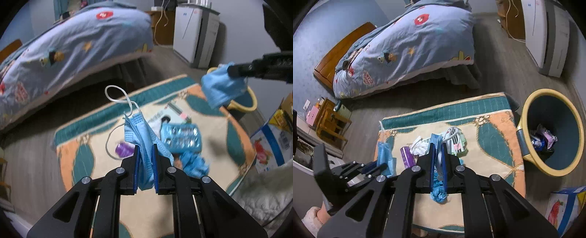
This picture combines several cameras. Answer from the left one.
Prompt: Is the blue blister pack seen at 181,138 in front of the blue face mask seen at 140,128, as seen from the camera? Answer yes or no.
Response: no

Prompt: Is the spot at pixel 162,70 in front of the spot at pixel 189,148, as seen from the camera? Answer yes or no.
Response: no

Prompt: Is the spot at pixel 221,75 in front of the spot at pixel 73,173, as seen from the camera? Answer yes or no.
Response: yes

Prompt: Is the spot at pixel 173,81 in front of the spot at pixel 118,124, as seen from the camera? Answer yes or no.
Response: no

Prompt: Tell me how far it is between the spot at pixel 173,81 and the blue blister pack seen at 181,138.
Response: 22.7cm

Prompt: What's the depth of the spot at pixel 89,156 in this frame?
Response: 23.8cm

Prompt: The spot at pixel 118,124 from the spot at pixel 89,156, distance?
Response: 11.1cm

